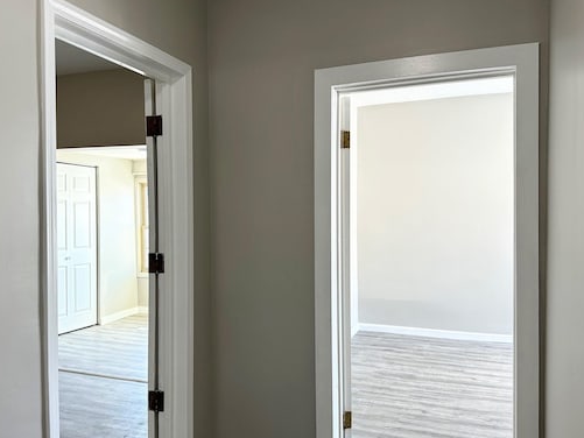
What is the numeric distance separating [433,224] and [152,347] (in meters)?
4.22

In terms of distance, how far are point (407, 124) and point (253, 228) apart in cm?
397

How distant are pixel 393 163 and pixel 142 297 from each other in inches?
167

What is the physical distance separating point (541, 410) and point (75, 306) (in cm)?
574

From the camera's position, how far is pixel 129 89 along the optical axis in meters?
4.34

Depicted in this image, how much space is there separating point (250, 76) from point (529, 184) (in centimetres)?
145

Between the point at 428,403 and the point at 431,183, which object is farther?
the point at 431,183

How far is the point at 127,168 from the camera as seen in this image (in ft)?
24.0

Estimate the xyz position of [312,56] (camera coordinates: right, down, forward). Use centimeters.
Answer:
(10, -81, 250)

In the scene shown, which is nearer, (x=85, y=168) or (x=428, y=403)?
(x=428, y=403)

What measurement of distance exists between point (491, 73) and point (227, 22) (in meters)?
1.35

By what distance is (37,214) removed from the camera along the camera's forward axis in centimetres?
159

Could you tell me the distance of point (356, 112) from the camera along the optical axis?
6.20 m

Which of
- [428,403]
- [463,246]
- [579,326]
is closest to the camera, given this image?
[579,326]

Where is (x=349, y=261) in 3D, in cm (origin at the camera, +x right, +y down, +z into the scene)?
(30, 22, 261)

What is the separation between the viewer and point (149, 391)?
99.8 inches

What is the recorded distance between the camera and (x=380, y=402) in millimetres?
3798

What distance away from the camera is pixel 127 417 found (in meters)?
3.55

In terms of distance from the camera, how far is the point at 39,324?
1.58 m

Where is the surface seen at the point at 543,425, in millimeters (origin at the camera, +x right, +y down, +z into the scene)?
(1059, 872, 2113)

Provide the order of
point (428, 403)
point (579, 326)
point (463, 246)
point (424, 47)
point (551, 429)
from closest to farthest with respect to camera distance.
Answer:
point (579, 326), point (551, 429), point (424, 47), point (428, 403), point (463, 246)

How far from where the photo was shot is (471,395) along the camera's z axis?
13.0 ft

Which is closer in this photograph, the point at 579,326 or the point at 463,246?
the point at 579,326
